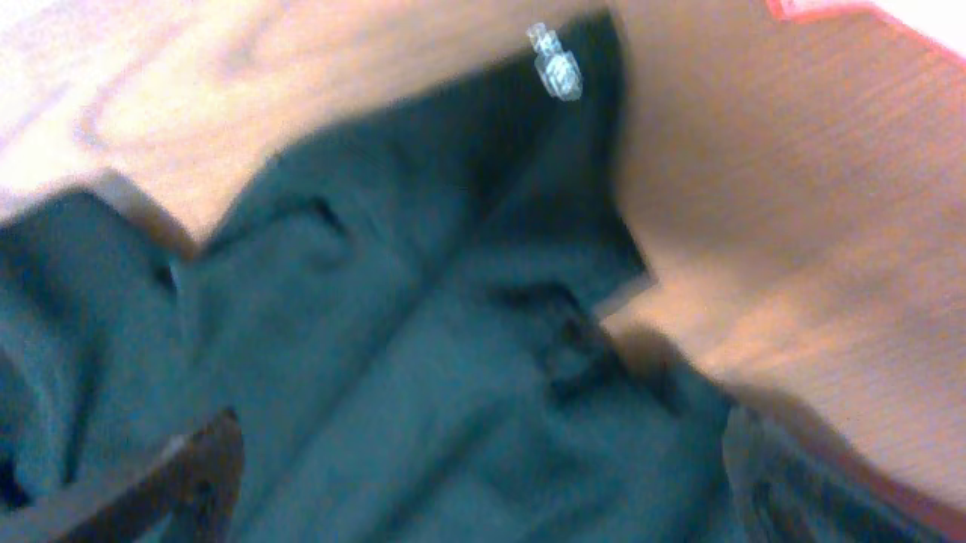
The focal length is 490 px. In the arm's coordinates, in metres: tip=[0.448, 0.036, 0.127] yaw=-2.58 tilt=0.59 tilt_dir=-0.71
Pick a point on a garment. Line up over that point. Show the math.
Garment: at (373, 315)
Going straight down, the gripper lands at: (536, 384)
Offset right in the image ~ -0.081 m
Offset up in the image ~ 0.031 m
Image right, in the arm's axes = (cos(yaw), sin(yaw)) = (cos(-2.58), sin(-2.58)) = (-0.846, -0.533)
Image up, in the arm's axes = (-sin(yaw), cos(yaw)) = (0.533, -0.846)
Move = offset right * image right + offset up * image up = -0.081 * (-0.846, -0.533) + 0.031 * (0.533, -0.846) = (0.085, 0.017) m
Goal = tip + move = (0.448, 0.036) + (0.085, 0.017) = (0.533, 0.053) m
Length of the move = sqrt(0.085**2 + 0.017**2) = 0.087 m
Lined up already (within 0.02 m)? 0.087 >= 0.02, so no
